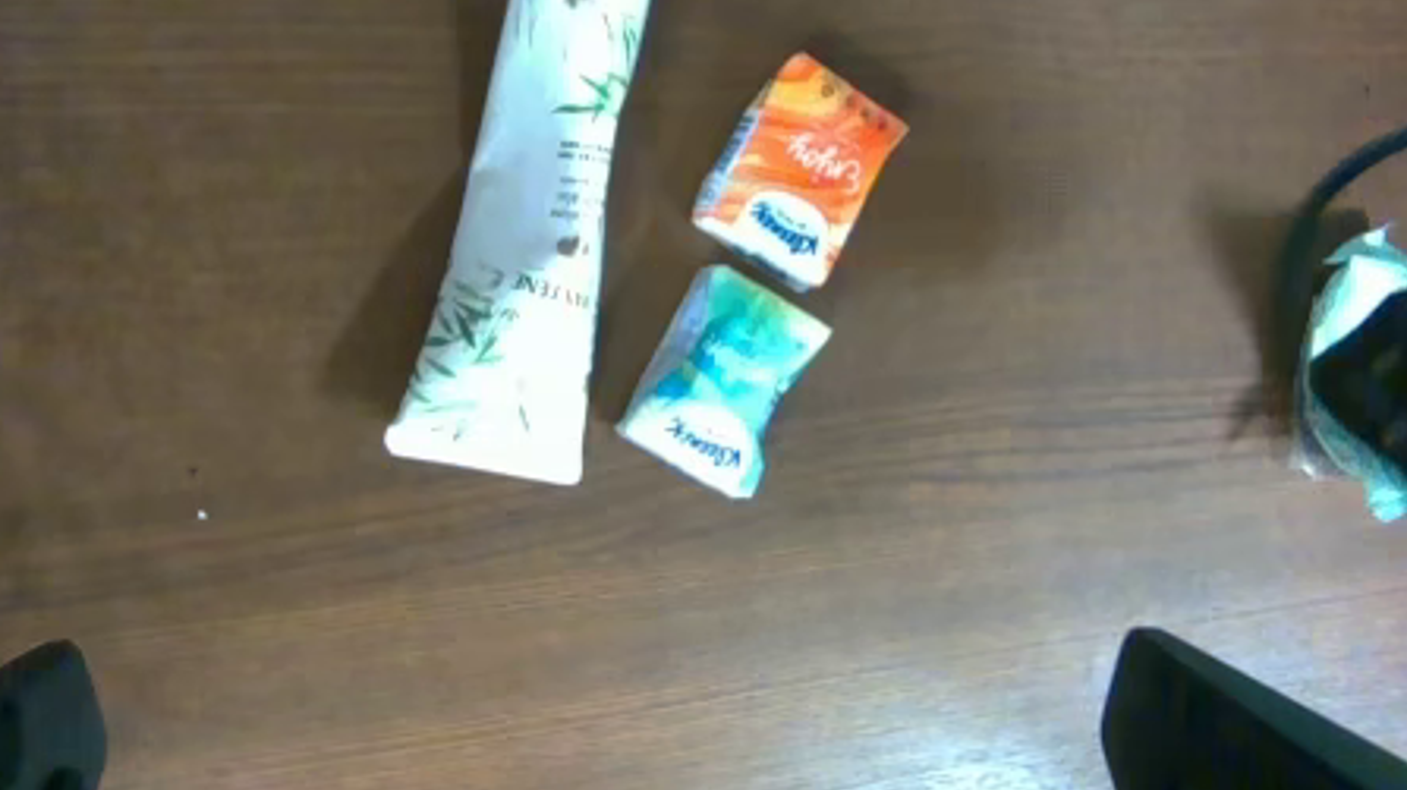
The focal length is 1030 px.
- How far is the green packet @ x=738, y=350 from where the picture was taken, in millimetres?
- The green packet @ x=738, y=350 sits about 365 mm away.
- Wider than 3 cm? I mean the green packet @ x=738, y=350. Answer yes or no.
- yes
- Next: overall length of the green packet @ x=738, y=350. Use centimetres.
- I'd say 7.3 cm.
